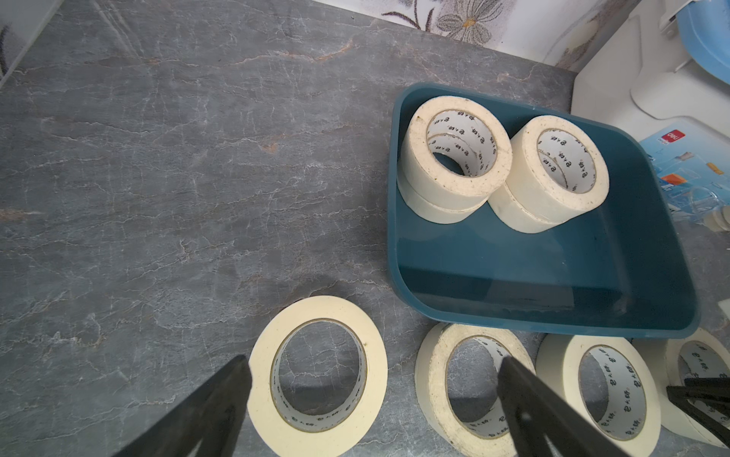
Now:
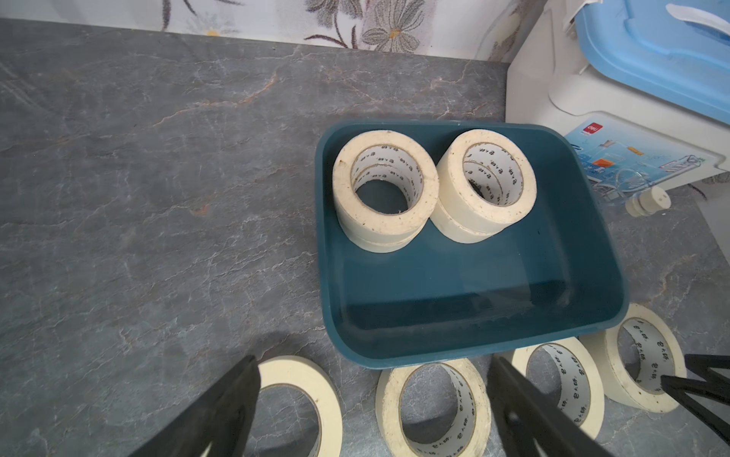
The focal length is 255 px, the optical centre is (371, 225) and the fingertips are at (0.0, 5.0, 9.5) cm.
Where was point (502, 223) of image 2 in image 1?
[572, 209]
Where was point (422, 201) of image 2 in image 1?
[494, 170]
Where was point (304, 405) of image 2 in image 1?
[345, 353]
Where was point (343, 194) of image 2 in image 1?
[417, 147]
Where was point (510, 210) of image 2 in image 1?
[581, 198]
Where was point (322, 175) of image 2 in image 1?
[398, 128]
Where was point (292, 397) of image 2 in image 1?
[334, 341]
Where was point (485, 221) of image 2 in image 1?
[555, 204]
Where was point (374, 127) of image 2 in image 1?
[452, 94]
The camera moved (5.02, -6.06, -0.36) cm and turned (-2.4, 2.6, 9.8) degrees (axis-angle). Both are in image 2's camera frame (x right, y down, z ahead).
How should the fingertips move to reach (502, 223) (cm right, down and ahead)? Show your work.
Match in image 1: (572, 209)
Lens distortion: small
With the camera's turn undone = (572, 209) rotated by (2.4, -2.6, -9.8) degrees = (549, 167)
Shift in y = 167 − 223 = -56 px
Pixels from centre = 167 − 225 = -58 px
Depth = (focal length × move down − pixels from centre × move ahead) ÷ shift = (255 × (-6.06) − (-58) × (-0.36)) ÷ (-56) = (-1545.3 − 20.88) ÷ (-56) = -1566.18 ÷ (-56) = 28.0 cm
Right of the camera = (x − centre x) × depth ÷ focal length = (502 − 371) × 28.0 ÷ 255 = 14.4 cm
Down from the camera = (y − centre y) × depth ÷ focal length = (223 − 225) × 28.0 ÷ 255 = -0.2 cm
From the fingertips = (right, down, depth) − fingertips = (14.4, -0.2, 28.0) − (0.0, 5.0, 9.5) = (14.4, -5.2, 18.5) cm
Is that point where the fingertips would close? no
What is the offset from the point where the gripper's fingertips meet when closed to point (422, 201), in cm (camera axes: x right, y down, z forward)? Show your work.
Match in image 1: (494, 170)
Lens distortion: small
With the camera's turn undone = (494, 170) rotated by (2.4, -2.6, -9.8) degrees = (470, 141)
Shift in y = 141 − 201 = -60 px
Pixels from centre = 141 − 225 = -84 px
Depth = (focal length × move down − pixels from centre × move ahead) ÷ shift = (255 × (-6.06) − (-84) × (-0.36)) ÷ (-60) = (-1545.3 − 30.24) ÷ (-60) = -1575.54 ÷ (-60) = 26.3 cm
Right of the camera = (x − centre x) × depth ÷ focal length = (422 − 371) × 26.3 ÷ 255 = 5.3 cm
Down from the camera = (y − centre y) × depth ÷ focal length = (201 − 225) × 26.3 ÷ 255 = -2.5 cm
From the fingertips = (right, down, depth) − fingertips = (5.3, -2.5, 26.3) − (0.0, 5.0, 9.5) = (5.3, -7.5, 16.8) cm
Is that point where the fingertips would close? no
